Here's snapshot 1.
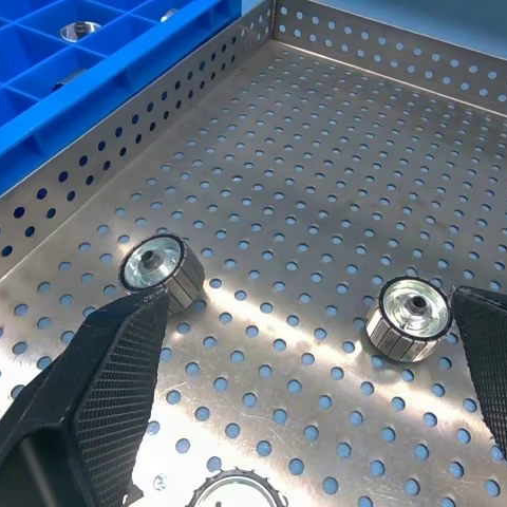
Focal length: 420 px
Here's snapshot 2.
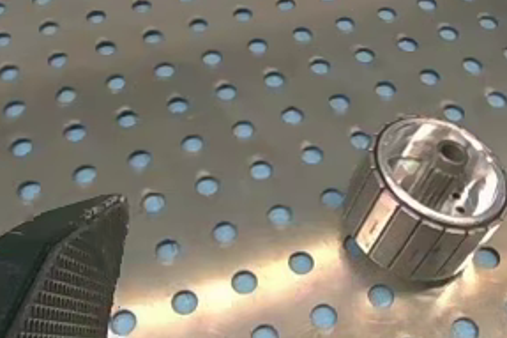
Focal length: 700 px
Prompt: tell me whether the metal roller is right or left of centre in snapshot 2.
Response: Right

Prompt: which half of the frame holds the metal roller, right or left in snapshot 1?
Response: Right

